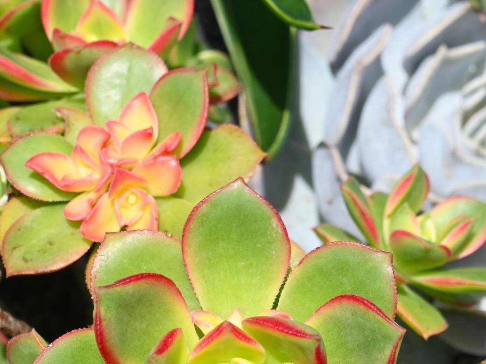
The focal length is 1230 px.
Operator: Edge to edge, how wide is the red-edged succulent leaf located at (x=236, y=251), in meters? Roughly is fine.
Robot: 0.04
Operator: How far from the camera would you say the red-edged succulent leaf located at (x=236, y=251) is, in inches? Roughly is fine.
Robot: 19
